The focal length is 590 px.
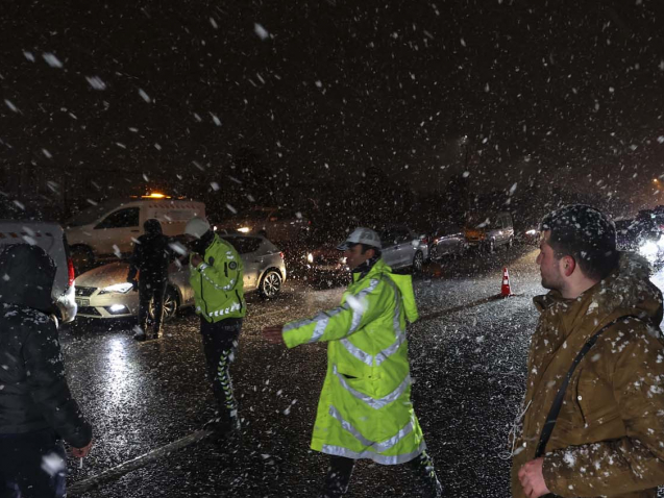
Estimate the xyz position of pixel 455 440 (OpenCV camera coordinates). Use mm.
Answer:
(1055, 1635, 5006)

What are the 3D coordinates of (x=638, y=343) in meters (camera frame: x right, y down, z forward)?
(0.87, 0.27, 1.64)

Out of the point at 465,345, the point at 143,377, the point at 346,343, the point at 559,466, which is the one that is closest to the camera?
the point at 559,466

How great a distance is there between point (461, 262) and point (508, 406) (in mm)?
16693

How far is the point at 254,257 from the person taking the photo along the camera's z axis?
13075 mm

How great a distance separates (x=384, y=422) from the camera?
346cm

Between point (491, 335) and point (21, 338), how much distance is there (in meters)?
7.61

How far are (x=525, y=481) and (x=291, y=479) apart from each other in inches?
114

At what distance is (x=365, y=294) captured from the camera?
3358 mm

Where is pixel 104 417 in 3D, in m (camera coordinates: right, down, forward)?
(-2.16, 1.61, 5.80)

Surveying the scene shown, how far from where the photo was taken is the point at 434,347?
27.7 feet

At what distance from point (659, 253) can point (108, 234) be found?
18179mm

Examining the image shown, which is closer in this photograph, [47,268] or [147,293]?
[47,268]

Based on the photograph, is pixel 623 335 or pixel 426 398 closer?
pixel 623 335

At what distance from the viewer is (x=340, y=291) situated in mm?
14655

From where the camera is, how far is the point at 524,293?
44.8 feet

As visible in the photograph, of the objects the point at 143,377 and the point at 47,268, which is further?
the point at 143,377

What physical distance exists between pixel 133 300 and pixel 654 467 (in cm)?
978

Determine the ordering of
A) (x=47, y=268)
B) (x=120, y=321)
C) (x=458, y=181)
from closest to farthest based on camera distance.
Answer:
(x=47, y=268) → (x=120, y=321) → (x=458, y=181)

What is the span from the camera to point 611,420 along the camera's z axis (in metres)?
1.69

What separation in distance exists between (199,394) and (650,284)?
217 inches

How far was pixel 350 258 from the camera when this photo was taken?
3.62m

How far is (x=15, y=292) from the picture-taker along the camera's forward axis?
8.80ft
